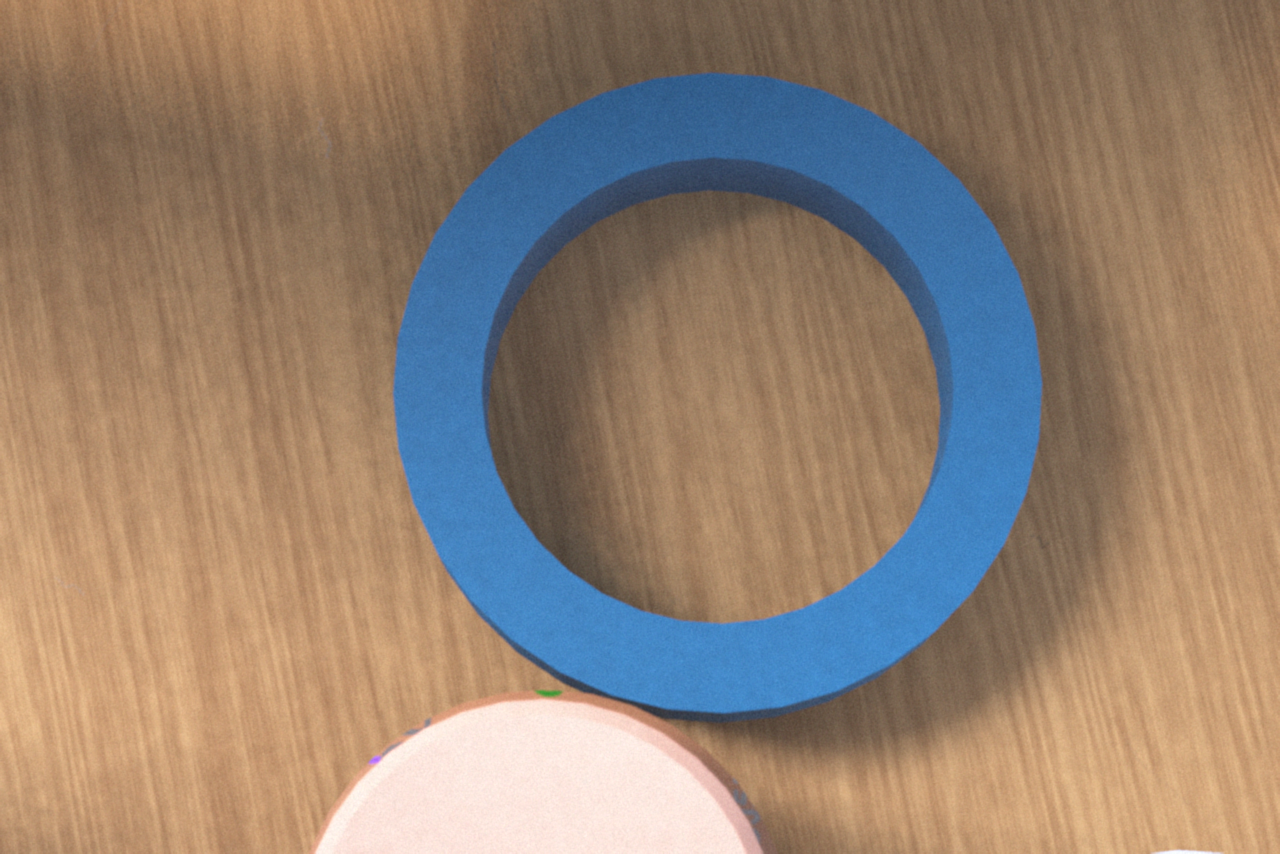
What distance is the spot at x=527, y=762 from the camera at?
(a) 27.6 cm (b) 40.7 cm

(b) 40.7 cm

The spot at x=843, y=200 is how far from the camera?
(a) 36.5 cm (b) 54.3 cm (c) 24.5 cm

(b) 54.3 cm

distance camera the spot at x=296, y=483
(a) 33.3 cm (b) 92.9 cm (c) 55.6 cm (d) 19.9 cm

(c) 55.6 cm

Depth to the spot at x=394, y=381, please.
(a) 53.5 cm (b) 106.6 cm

(a) 53.5 cm

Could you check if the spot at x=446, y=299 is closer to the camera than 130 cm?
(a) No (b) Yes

(b) Yes

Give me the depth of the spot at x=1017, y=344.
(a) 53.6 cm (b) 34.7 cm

(a) 53.6 cm

